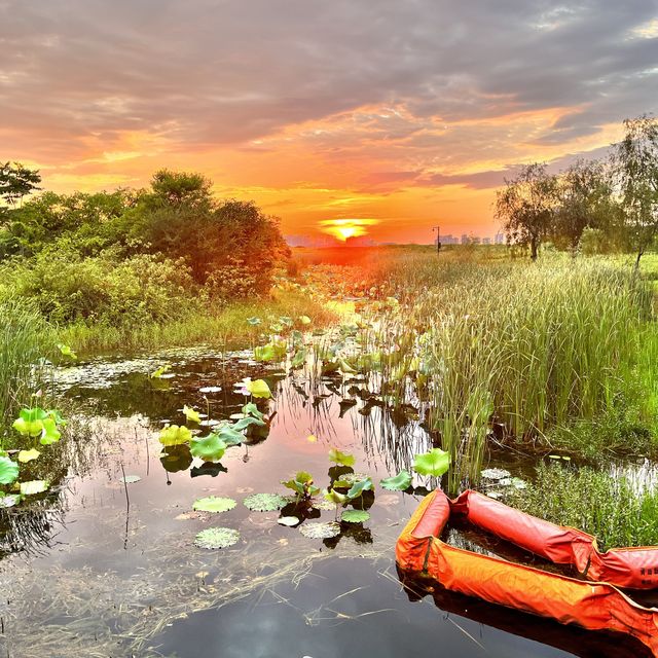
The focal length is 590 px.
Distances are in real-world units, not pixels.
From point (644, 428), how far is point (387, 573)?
10.7ft

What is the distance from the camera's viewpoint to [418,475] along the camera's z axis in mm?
4844

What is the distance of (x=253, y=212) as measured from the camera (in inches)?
604

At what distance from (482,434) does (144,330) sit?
7.51m

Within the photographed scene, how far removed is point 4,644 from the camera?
283cm

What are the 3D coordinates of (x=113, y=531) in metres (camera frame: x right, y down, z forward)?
(-1.43, 1.34, 3.92)

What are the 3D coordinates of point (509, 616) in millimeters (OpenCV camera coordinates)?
(914, 1456, 3000)

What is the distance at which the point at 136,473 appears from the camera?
16.0 ft

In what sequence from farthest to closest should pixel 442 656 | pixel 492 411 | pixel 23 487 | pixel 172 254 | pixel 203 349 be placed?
pixel 172 254
pixel 203 349
pixel 492 411
pixel 23 487
pixel 442 656

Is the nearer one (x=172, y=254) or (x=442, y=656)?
(x=442, y=656)

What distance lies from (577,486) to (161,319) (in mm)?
9056

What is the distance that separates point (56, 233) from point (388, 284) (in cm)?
1084

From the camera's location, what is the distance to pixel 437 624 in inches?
118

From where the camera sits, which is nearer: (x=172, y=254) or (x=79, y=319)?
(x=79, y=319)

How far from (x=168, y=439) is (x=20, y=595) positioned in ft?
6.74

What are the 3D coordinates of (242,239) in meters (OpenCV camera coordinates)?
(-2.19, -2.27, 14.91)

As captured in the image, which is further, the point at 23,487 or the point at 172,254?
the point at 172,254

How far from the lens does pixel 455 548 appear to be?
3217mm

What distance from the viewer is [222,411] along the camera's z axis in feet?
21.1

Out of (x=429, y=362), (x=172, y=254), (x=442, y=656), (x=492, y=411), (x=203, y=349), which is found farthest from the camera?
(x=172, y=254)

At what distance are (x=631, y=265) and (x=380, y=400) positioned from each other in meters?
9.75

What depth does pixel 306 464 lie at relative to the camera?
16.9 ft

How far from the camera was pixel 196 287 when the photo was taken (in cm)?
1327
